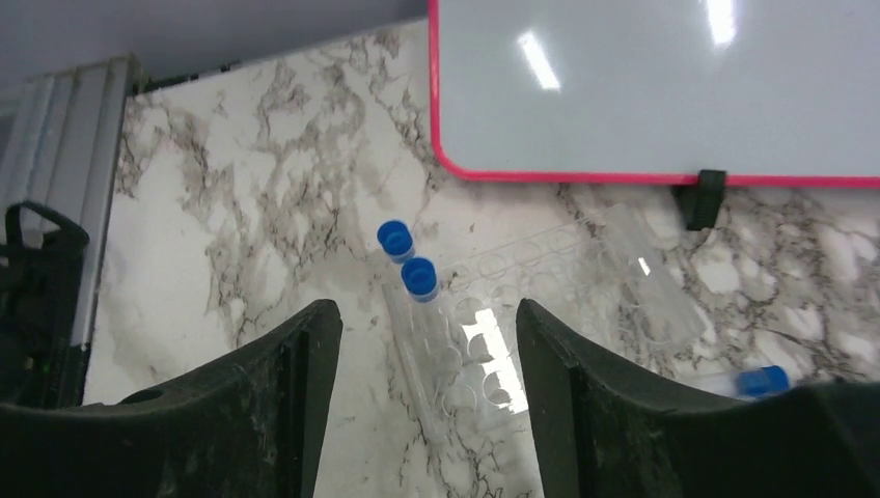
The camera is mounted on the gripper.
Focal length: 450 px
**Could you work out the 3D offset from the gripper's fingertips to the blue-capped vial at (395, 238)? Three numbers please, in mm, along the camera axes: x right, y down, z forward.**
(-13, -24, 24)

